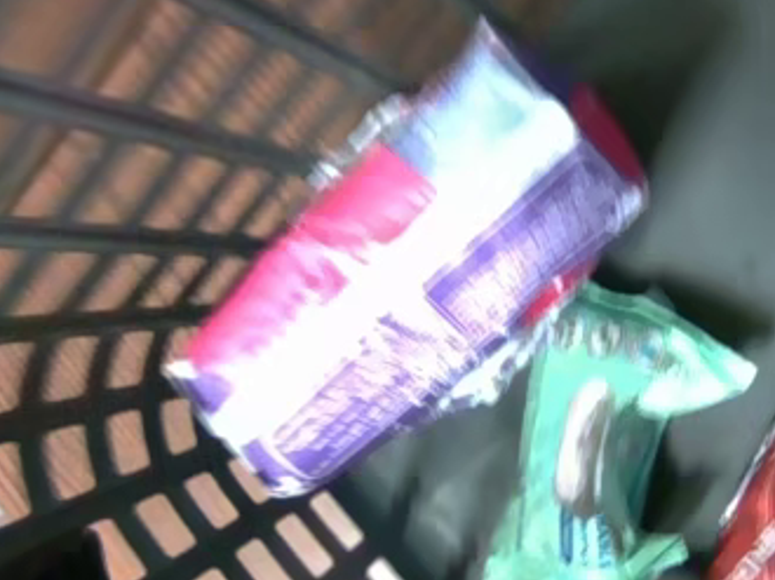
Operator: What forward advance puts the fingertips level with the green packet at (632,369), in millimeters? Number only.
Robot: 146
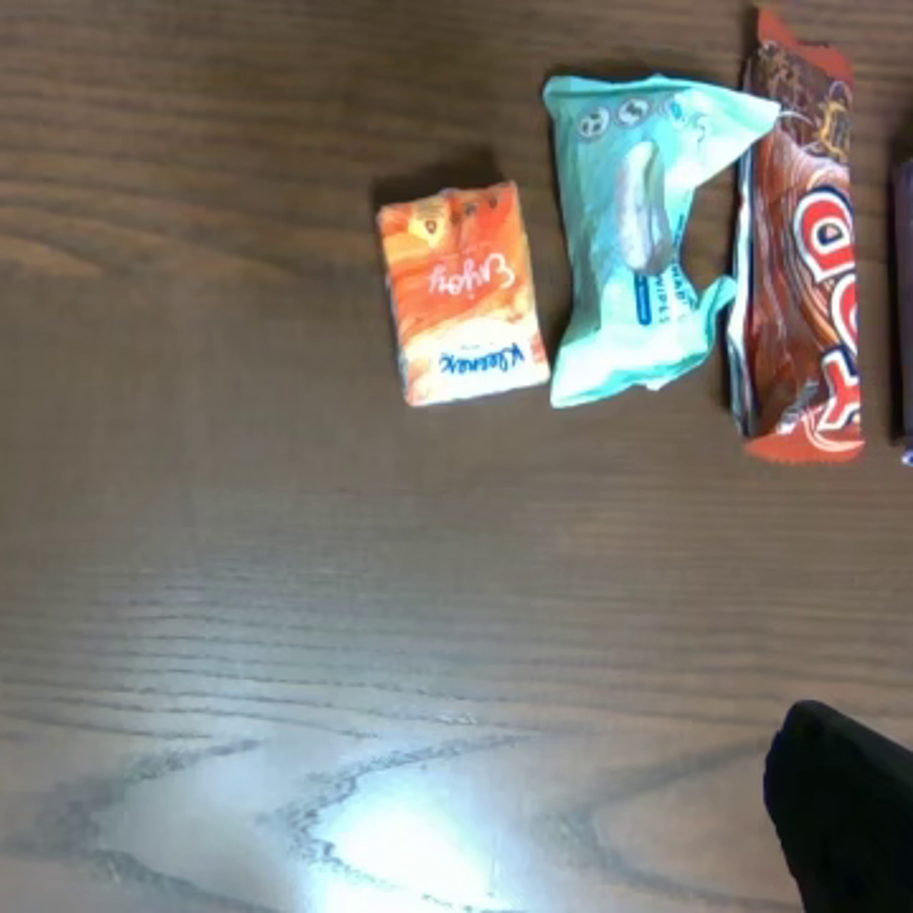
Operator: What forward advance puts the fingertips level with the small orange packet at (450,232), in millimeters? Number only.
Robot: 230
